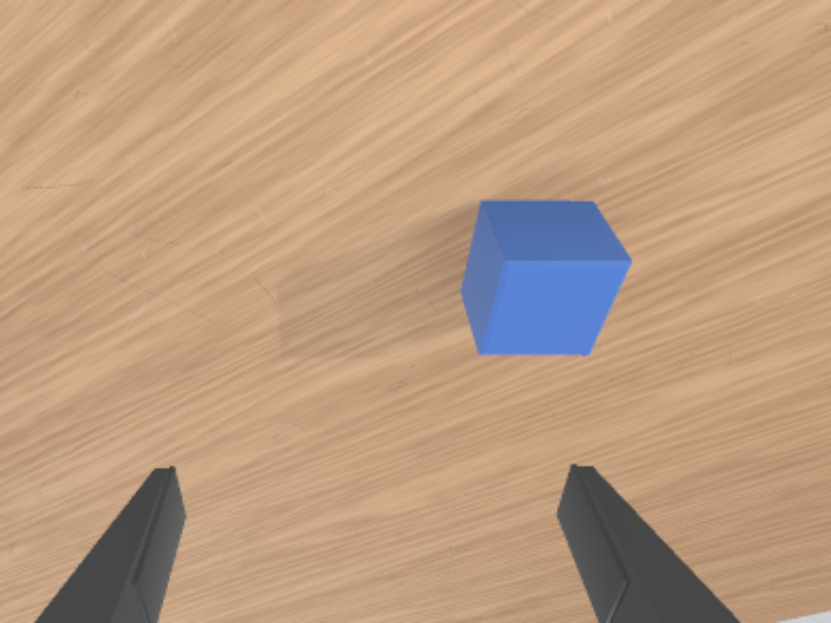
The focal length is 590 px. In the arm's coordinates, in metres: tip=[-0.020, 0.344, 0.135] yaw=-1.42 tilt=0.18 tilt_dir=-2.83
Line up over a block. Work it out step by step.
Block: at (541, 276)
Going straight down, the gripper lands at: (346, 192)
Offset right in the picture ≈ 0.053 m
Offset up in the picture ≈ -0.007 m
Picture right, in the arm's axes = (cos(yaw), sin(yaw)) = (cos(-1.42), sin(-1.42)) = (0.150, -0.989)
Picture up, in the arm's axes = (-sin(yaw), cos(yaw)) = (0.989, 0.150)
Move = offset right × picture right + offset up × picture up = 0.053 × (0.150, -0.989) + (-0.007) × (0.989, 0.150) = (0.001, -0.053) m
New position = tip + move = (-0.020, 0.344) + (0.001, -0.053) = (-0.019, 0.291) m
Distance to move = √(0.001² + (-0.053)²) = 0.053 m
Lined up already (within 0.02 m)? 0.053 ≥ 0.02, so no
